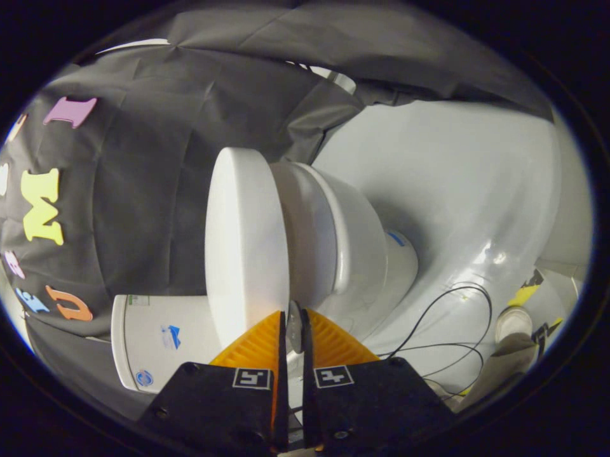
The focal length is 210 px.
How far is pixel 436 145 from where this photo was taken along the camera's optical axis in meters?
0.48

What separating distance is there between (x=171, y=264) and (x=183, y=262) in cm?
7.0

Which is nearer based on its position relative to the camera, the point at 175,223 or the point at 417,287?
the point at 417,287

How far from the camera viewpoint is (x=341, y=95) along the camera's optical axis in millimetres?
686

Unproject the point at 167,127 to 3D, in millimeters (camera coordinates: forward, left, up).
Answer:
(626, 584, 508)

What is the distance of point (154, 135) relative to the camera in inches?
23.80

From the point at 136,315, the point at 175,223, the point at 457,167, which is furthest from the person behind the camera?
the point at 175,223

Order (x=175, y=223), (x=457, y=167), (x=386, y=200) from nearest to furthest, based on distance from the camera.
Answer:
(x=457, y=167)
(x=386, y=200)
(x=175, y=223)

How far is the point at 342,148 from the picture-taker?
0.79 meters

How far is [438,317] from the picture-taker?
16.11 inches

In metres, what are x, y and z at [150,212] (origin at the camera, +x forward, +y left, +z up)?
(0.746, 0.712, 0.087)

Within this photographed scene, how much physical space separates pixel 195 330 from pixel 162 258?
0.66m

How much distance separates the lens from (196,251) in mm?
989

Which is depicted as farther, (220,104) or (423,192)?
(220,104)

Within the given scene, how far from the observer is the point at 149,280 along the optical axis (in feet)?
2.75

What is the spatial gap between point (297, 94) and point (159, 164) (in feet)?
2.29

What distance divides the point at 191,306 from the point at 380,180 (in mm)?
738

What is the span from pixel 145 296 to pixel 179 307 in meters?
0.12

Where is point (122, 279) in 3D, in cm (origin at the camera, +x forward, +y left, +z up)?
(71.6, 95.3, -30.9)

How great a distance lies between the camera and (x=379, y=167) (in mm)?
642

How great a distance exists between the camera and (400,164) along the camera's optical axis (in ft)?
1.91

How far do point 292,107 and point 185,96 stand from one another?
1.608ft
